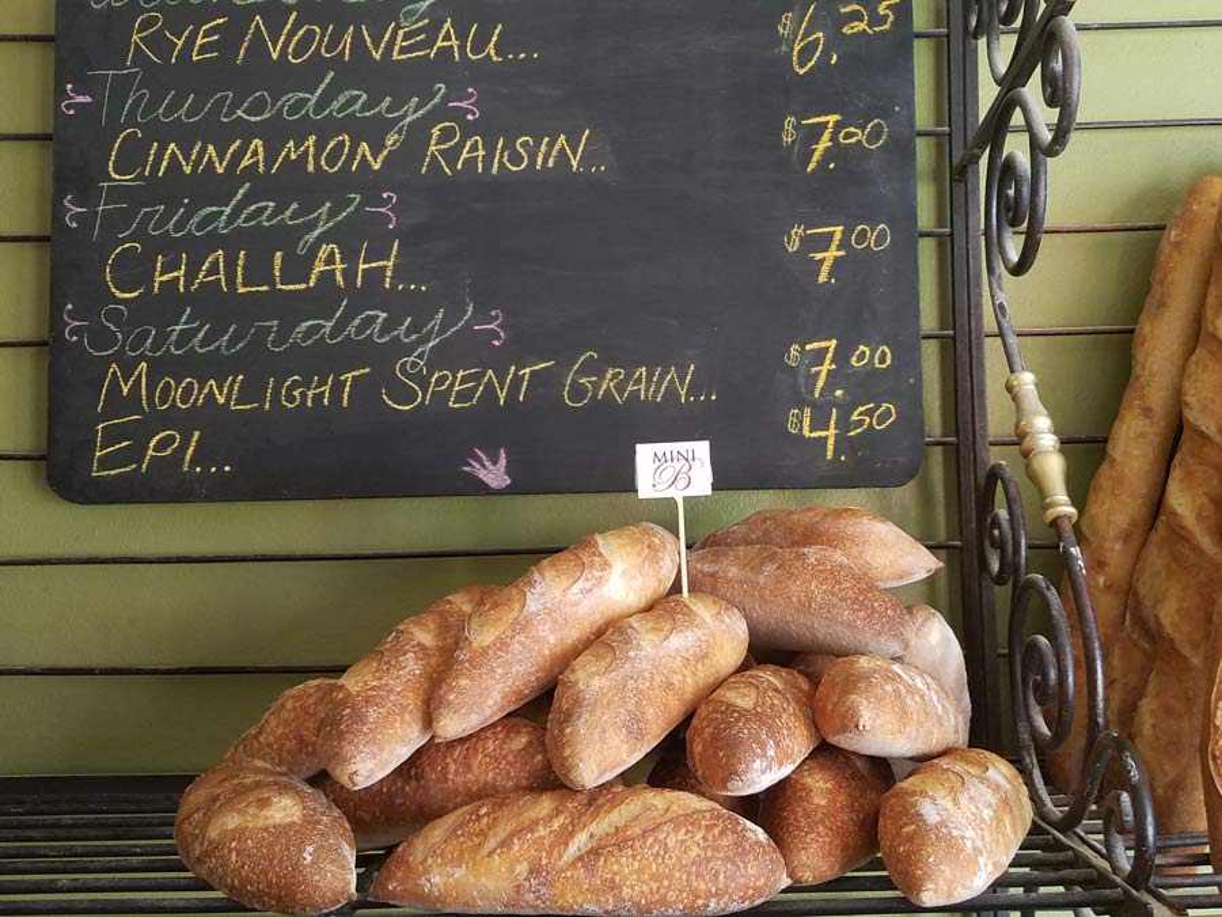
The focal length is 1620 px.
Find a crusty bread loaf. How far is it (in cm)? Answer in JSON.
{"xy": [549, 624], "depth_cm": 87.1}
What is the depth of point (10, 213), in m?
1.146
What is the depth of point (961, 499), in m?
1.114
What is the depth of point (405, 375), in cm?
110.6
